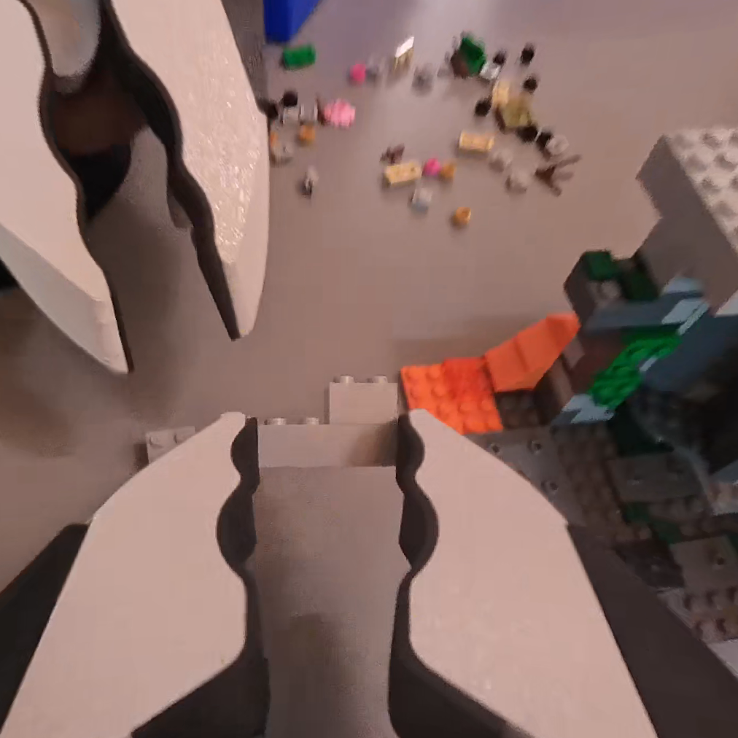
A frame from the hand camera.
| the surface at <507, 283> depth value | 26.4 cm |
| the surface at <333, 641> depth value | 16.6 cm |
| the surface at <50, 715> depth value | 5.8 cm |
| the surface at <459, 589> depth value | 7.9 cm |
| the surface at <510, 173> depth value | 30.0 cm |
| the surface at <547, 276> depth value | 27.0 cm |
